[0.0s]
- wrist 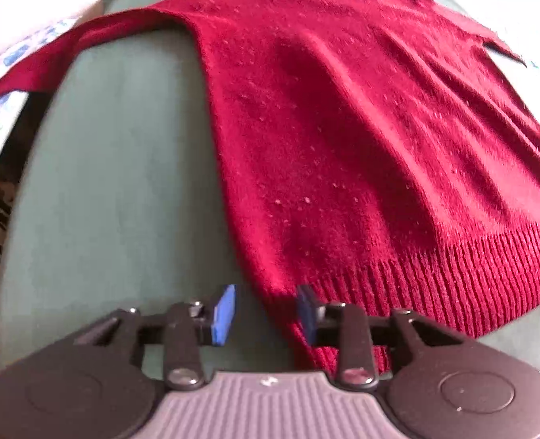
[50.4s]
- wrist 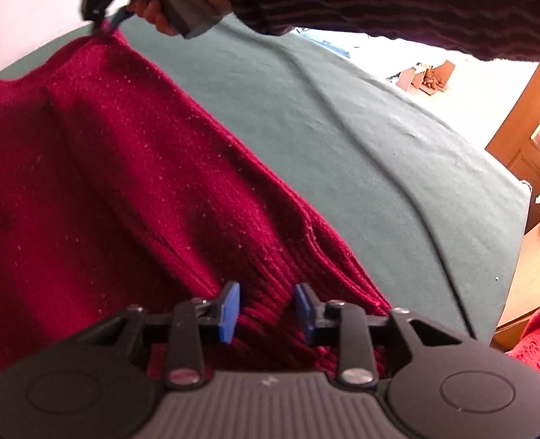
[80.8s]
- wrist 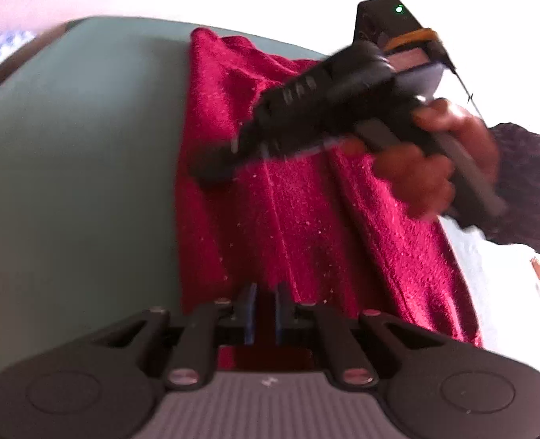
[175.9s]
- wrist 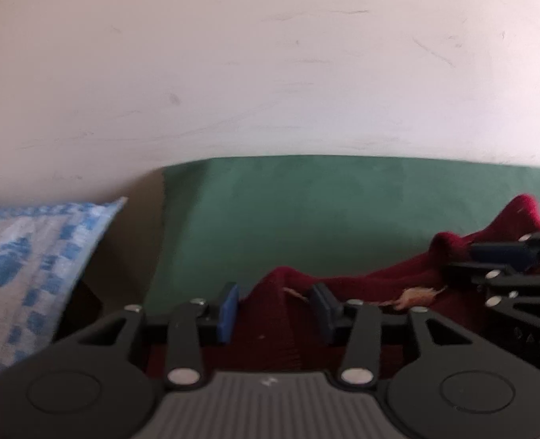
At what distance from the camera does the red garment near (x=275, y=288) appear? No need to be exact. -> Close to 5 inches.
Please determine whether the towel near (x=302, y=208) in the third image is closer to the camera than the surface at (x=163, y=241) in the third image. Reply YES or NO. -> NO.
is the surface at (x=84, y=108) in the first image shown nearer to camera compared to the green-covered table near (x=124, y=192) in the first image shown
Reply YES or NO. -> NO.
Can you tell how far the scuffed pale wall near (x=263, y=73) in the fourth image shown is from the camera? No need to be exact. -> Its depth is about 11 inches.
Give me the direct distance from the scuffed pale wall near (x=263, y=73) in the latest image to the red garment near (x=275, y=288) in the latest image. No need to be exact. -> Roughly 9 inches in a straight line.
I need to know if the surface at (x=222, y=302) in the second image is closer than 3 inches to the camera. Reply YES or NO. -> NO.
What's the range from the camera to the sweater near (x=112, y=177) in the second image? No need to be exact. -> About 7 inches.
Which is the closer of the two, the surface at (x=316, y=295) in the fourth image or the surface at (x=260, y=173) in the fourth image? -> The surface at (x=316, y=295) in the fourth image is in front.
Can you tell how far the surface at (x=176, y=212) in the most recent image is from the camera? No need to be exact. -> About 11 inches from the camera.
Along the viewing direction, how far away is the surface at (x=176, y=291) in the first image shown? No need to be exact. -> 7 inches from the camera.
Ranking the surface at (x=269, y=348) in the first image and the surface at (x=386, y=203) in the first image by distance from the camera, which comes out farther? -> It's the surface at (x=386, y=203) in the first image.
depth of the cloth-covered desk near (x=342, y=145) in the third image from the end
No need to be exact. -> That's 10 inches.
